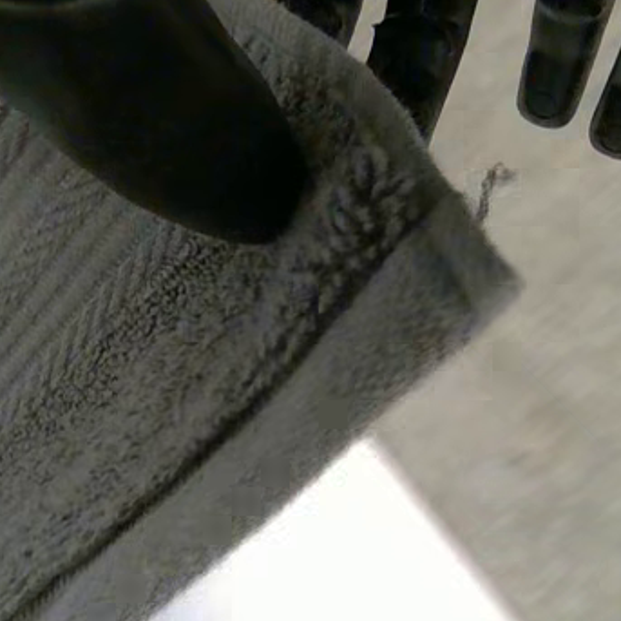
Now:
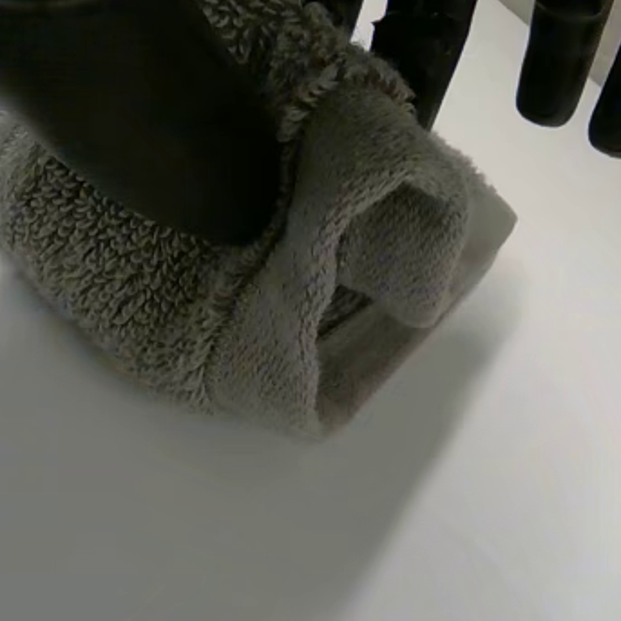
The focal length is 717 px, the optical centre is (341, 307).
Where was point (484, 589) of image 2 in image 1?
out of view
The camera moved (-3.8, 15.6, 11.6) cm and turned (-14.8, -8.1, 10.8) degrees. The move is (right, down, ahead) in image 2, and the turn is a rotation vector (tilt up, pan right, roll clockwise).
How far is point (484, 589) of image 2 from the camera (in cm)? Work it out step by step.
Match in image 1: out of view, so can't triangulate
Depth by eye ≈ 21.4 cm
